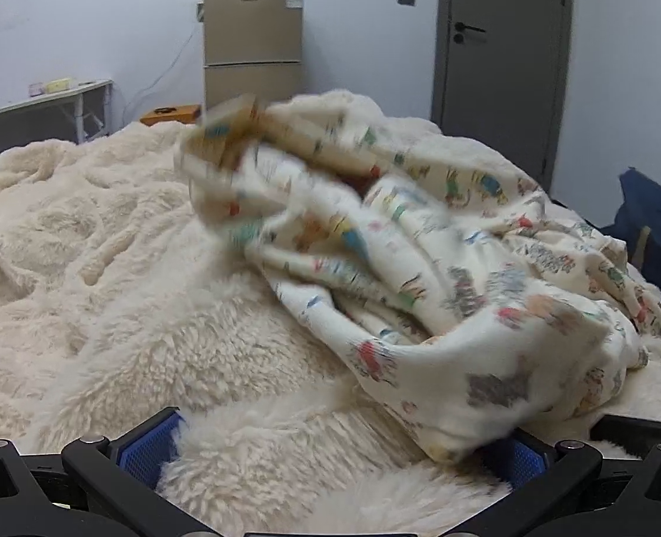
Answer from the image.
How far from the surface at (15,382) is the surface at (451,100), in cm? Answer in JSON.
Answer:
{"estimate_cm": 221.4}
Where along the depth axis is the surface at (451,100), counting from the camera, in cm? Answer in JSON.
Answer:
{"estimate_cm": 210.3}
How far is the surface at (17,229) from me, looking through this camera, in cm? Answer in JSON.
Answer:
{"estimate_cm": 55.2}
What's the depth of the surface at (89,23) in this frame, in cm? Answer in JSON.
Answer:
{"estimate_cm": 168.1}
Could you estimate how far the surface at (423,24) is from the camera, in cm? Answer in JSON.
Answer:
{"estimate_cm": 193.7}
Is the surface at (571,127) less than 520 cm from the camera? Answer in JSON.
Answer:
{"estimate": true}
